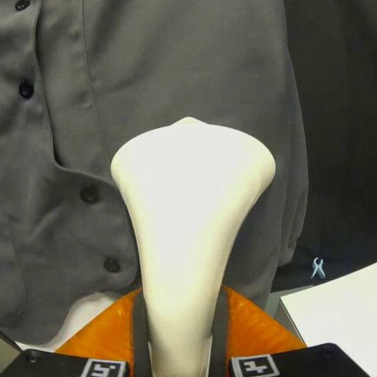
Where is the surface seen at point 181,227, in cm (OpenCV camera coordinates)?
(-0.4, 2.2, 12.6)

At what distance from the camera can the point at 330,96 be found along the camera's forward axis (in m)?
0.836

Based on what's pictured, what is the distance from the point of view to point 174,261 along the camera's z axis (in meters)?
0.120

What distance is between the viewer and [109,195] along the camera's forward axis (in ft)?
0.652

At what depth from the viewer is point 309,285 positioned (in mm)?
1109

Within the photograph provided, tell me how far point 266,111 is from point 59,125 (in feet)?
0.538

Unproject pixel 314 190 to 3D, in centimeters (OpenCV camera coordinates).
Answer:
(54.8, 1.5, 102.6)

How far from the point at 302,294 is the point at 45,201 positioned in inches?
22.59

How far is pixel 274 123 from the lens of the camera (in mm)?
197

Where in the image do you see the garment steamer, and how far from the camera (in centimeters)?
(189, 223), 12.7 centimeters

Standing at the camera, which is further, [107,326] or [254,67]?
[254,67]

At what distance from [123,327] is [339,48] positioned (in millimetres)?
1114

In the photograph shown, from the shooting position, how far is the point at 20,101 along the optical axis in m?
0.167

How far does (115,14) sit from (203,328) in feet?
0.851

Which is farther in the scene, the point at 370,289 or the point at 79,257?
the point at 370,289

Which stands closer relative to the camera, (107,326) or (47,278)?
(107,326)

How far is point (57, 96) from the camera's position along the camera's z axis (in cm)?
17.2

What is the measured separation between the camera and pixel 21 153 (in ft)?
0.593
